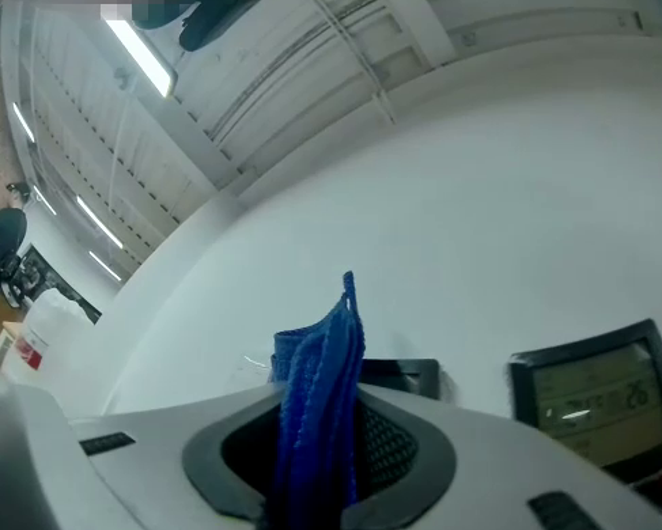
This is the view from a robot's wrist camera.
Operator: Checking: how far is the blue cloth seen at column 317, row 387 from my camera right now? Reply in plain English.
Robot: In this image, the depth of the blue cloth seen at column 317, row 387 is roughly 75mm.
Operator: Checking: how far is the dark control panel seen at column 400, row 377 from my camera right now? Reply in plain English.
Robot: In this image, the depth of the dark control panel seen at column 400, row 377 is roughly 87mm.
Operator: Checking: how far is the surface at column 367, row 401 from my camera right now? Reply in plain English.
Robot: In this image, the depth of the surface at column 367, row 401 is roughly 77mm.
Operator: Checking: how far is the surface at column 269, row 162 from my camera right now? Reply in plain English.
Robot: In this image, the depth of the surface at column 269, row 162 is roughly 1602mm.
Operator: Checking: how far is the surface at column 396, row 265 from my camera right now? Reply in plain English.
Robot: In this image, the depth of the surface at column 396, row 265 is roughly 173mm.
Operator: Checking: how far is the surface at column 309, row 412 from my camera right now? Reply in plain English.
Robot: In this image, the depth of the surface at column 309, row 412 is roughly 70mm.
